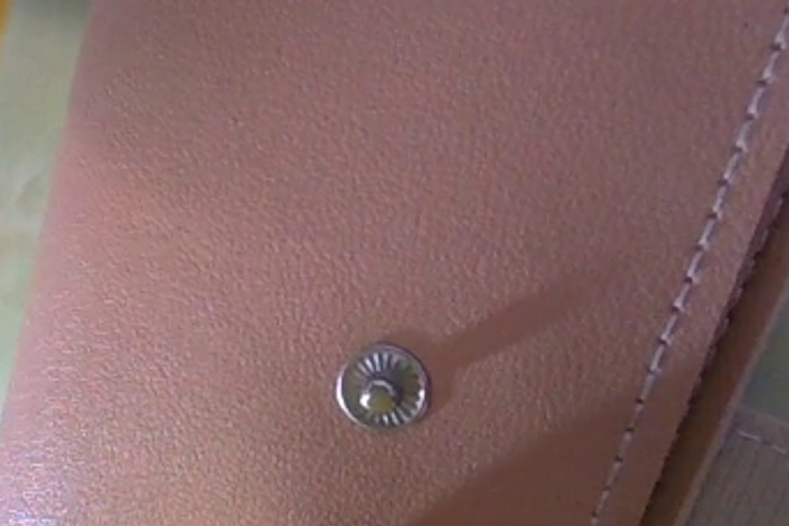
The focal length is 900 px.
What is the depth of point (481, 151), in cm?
8.3
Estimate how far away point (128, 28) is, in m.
0.098
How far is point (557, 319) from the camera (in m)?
0.082
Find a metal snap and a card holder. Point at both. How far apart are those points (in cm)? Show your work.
Metal snap: pixel (379, 388), depth ≈ 8.8 cm
Card holder: pixel (460, 123), depth ≈ 8.3 cm
Offset across the image ≈ 2.6 cm
Depth offset = 8.8 - 8.3 = 0.5 cm
Straight-line distance = √(offset across the image² + depth offset²) = √(2.6² + 0.5²) = 2.6 cm
